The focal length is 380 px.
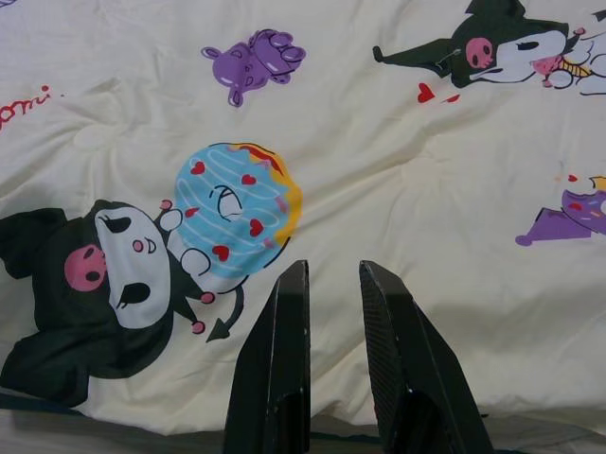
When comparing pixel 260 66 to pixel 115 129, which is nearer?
pixel 115 129

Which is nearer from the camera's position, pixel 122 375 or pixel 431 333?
pixel 431 333

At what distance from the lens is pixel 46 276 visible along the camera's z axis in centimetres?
32.7

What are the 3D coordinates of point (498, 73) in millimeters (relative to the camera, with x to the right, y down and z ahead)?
(209, -170, 416)

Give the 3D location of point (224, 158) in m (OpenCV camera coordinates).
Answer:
(-0.075, -0.070, 0.374)

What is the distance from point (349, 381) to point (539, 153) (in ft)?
0.875

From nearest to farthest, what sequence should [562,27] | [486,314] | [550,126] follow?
[486,314] → [550,126] → [562,27]

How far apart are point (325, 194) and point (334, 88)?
0.140 meters

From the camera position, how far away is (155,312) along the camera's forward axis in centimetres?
32.0

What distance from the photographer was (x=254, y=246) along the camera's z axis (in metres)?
0.331

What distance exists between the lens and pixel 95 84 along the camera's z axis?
16.31 inches

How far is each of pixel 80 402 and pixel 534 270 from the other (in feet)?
1.200

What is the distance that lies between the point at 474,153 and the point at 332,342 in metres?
0.221

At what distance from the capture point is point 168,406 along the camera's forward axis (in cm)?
30.7

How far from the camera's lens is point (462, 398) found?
0.067 m

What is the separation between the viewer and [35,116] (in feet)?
1.302

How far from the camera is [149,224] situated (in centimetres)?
34.1

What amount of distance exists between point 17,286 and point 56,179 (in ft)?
0.333

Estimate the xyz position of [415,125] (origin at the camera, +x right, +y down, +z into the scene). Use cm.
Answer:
(11.3, -10.7, 39.3)

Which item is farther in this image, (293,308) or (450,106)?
(450,106)

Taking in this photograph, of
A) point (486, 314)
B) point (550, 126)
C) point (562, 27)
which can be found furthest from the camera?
point (562, 27)

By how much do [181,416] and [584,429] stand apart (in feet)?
1.019

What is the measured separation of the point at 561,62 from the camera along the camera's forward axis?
1.340 feet
